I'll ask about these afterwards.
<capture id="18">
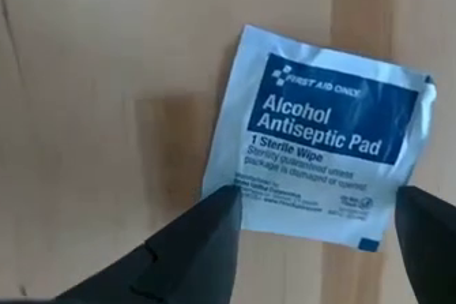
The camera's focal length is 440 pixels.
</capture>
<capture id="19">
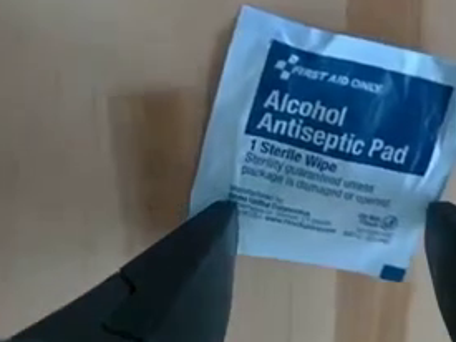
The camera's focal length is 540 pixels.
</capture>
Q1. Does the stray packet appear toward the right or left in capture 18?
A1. right

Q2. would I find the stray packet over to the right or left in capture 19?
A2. right

